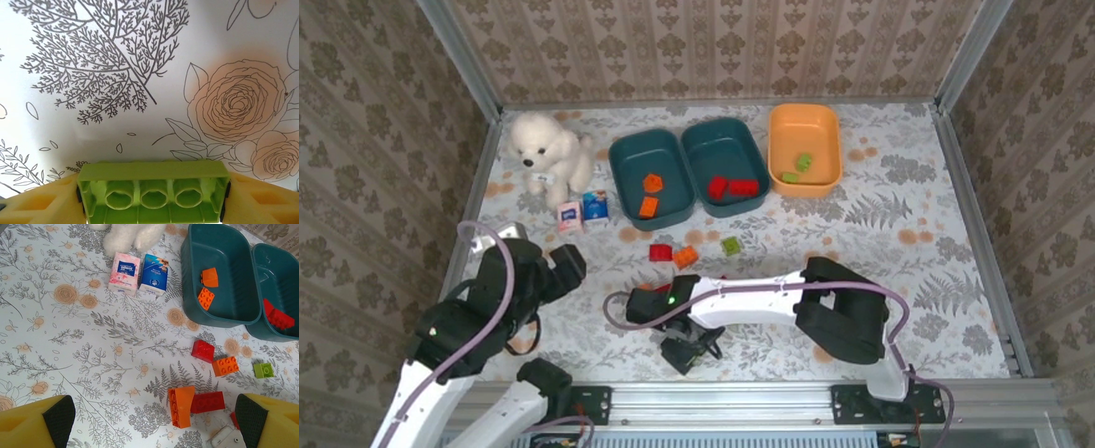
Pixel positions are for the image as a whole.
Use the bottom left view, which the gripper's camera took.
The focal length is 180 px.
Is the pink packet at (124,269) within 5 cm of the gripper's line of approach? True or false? False.
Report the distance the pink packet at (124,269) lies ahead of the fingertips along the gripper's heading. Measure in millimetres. About 295 mm.
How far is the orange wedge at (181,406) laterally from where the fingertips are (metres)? 0.047 m right.
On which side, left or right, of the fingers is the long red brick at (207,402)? Right.
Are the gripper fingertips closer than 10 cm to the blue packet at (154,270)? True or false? False.
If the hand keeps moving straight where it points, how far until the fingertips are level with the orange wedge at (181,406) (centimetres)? About 15.1 cm.
